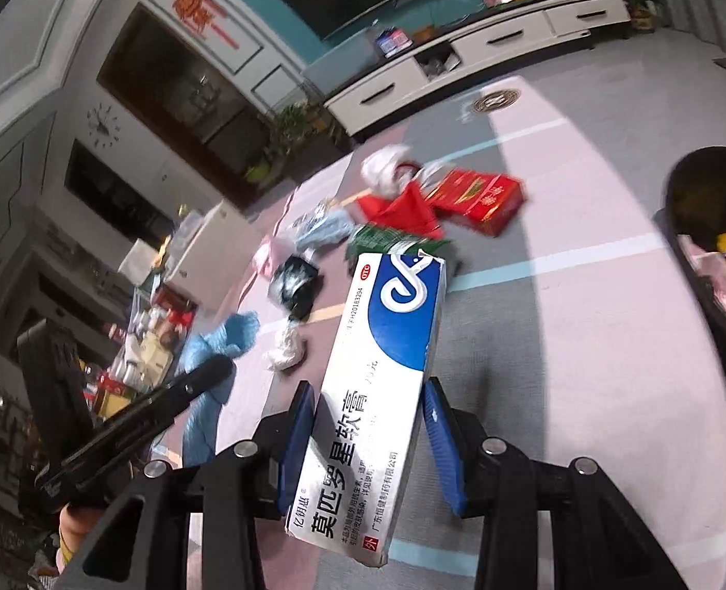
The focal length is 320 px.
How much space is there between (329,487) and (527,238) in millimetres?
229

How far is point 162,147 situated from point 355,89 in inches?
73.07

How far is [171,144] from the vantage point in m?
2.21

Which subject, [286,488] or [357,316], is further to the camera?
[357,316]

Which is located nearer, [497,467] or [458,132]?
[497,467]

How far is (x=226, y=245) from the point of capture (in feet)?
1.83

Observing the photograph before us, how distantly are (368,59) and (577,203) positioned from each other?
5.881ft

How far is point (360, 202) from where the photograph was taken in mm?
331

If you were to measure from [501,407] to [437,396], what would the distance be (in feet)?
0.31

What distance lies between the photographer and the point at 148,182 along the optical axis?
2481 millimetres

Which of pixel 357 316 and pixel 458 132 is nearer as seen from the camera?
pixel 357 316

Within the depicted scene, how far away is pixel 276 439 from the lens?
8.6 centimetres

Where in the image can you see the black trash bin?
(696, 261)

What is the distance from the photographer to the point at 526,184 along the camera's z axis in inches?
10.37

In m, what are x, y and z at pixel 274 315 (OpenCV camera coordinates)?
(-0.119, 0.027, 0.412)

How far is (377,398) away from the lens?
117 millimetres

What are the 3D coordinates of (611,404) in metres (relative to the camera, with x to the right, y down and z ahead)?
(0.140, 0.061, 0.130)

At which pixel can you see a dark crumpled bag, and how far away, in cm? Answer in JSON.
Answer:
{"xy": [297, 282], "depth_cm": 35.6}

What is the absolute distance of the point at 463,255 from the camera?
10.49 inches
